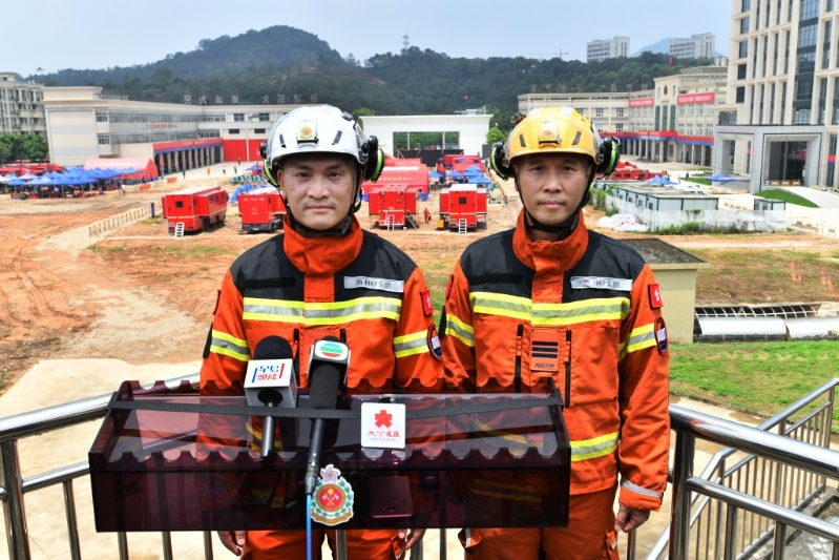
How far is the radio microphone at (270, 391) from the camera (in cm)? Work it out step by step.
Edges: (257, 344), (272, 452)
True span across the line of sight ≈ 31.2 cm
Span in pixels = √((272 − 257)² + (452 − 344)²) = 109 px
Focal length ≈ 730 px
Depth = focal length × true span ÷ span in pixels = 730 × 31.2 ÷ 109 = 209.0 cm
